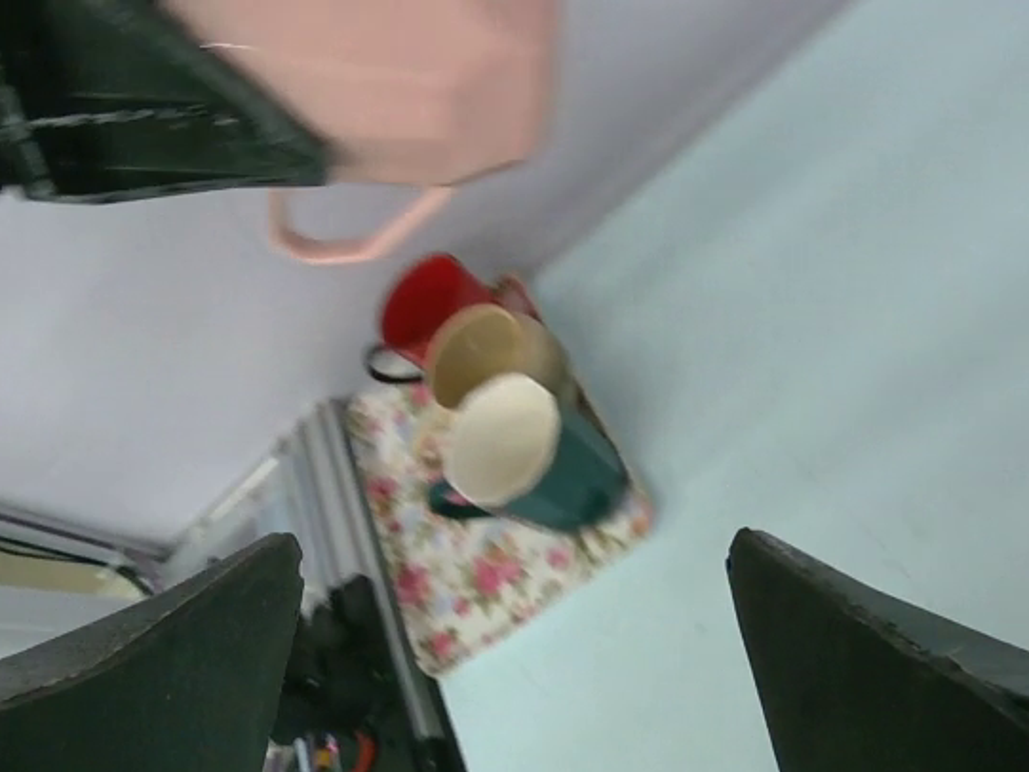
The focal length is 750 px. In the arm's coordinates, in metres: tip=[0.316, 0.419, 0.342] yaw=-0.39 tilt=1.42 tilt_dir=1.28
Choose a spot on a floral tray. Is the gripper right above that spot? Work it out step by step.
Floral tray: pixel (470, 580)
Spot straight below the gripper: (855, 740)
Error right in the image ≈ -0.251 m
Error up in the image ≈ 0.136 m
Image right, in the arm's axes = (cos(yaw), sin(yaw)) = (cos(-0.39), sin(-0.39)) = (0.925, -0.380)
Image up, in the arm's axes = (-sin(yaw), cos(yaw)) = (0.380, 0.925)
Move = error right * image right + error up * image up = -0.251 * (0.925, -0.380) + 0.136 * (0.380, 0.925) = (-0.180, 0.221) m
Target = tip + move = (0.316, 0.419) + (-0.180, 0.221) = (0.136, 0.640) m
Length of the move = sqrt((-0.180)^2 + 0.221^2) = 0.285 m
Lined up (within 0.02 m)? 0.285 >= 0.02, so no
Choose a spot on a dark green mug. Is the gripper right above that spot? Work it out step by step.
Dark green mug: pixel (525, 457)
Spot straight below the gripper: (855, 740)
Error right in the image ≈ -0.136 m
Error up in the image ≈ 0.162 m
Image right, in the arm's axes = (cos(yaw), sin(yaw)) = (cos(-0.39), sin(-0.39)) = (0.925, -0.380)
Image up, in the arm's axes = (-sin(yaw), cos(yaw)) = (0.380, 0.925)
Move = error right * image right + error up * image up = -0.136 * (0.925, -0.380) + 0.162 * (0.380, 0.925) = (-0.064, 0.202) m
Target = tip + move = (0.316, 0.419) + (-0.064, 0.202) = (0.252, 0.621) m
Length of the move = sqrt((-0.064)^2 + 0.202^2) = 0.212 m
Lined up (within 0.02 m)? 0.212 >= 0.02, so no
